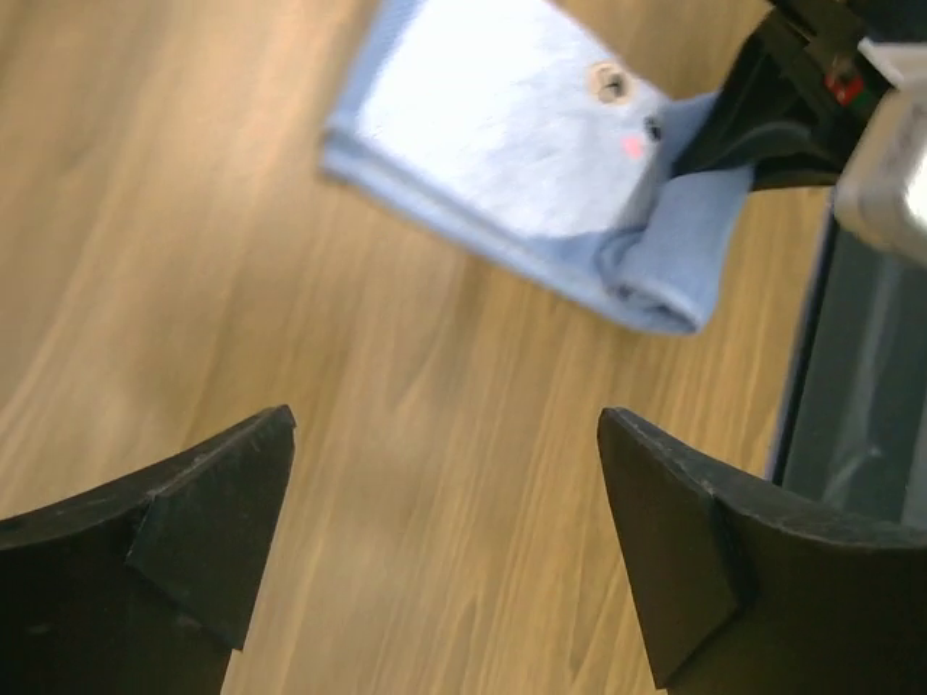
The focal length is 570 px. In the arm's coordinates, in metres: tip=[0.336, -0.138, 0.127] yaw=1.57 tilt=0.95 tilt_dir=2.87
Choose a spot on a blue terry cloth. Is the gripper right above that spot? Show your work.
Blue terry cloth: pixel (471, 122)
Spot straight below the gripper: (368, 393)
Gap right in the picture ≈ 0.051 m
Gap up in the picture ≈ 0.130 m
Picture right, in the arm's axes = (cos(yaw), sin(yaw)) = (cos(1.57), sin(1.57)) = (0.001, 1.000)
Picture up, in the arm's axes = (-sin(yaw), cos(yaw)) = (-1.000, 0.001)
Move = gap right × picture right + gap up × picture up = 0.051 × (0.001, 1.000) + 0.130 × (-1.000, 0.001) = (-0.130, 0.051) m
New position = tip + move = (0.336, -0.138) + (-0.130, 0.051) = (0.206, -0.087) m
Distance to move = √((-0.130)² + 0.051²) = 0.140 m
Lined up (within 0.02 m)? 0.140 ≥ 0.02, so no
